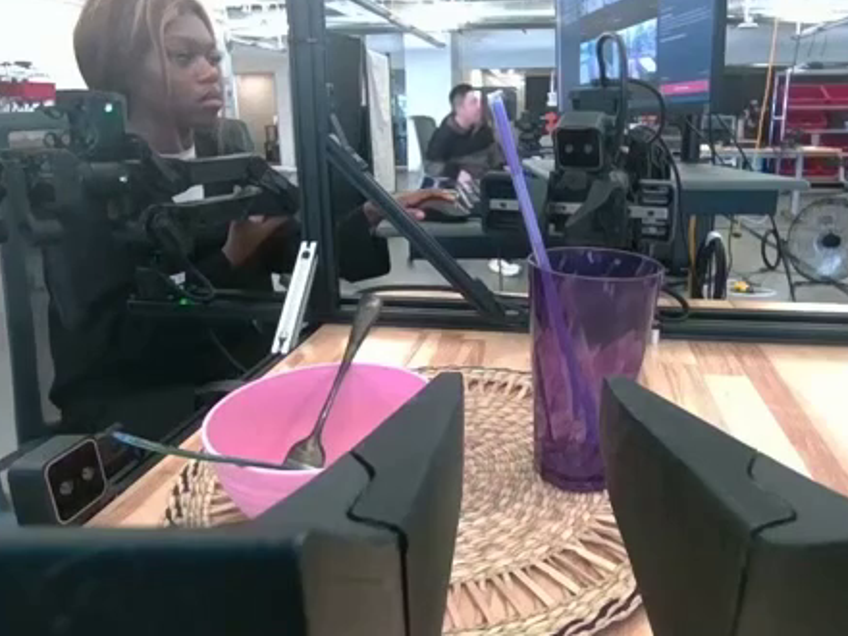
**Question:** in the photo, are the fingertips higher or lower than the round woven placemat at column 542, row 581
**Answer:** Higher.

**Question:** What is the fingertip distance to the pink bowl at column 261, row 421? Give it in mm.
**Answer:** 364 millimeters.

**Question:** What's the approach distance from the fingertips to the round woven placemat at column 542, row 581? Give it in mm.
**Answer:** 176 millimeters.

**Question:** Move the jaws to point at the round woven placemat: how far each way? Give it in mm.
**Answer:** 27 millimeters right, 219 millimeters down.

